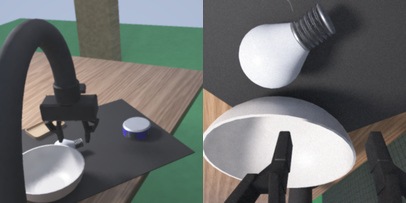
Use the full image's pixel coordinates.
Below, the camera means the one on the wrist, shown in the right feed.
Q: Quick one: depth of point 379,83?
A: Approx. 0.203 m.
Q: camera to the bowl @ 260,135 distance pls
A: Approx. 0.281 m.
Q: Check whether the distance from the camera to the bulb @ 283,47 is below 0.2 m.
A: Yes.
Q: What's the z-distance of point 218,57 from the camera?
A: Approx. 0.190 m.
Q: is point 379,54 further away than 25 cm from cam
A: No.
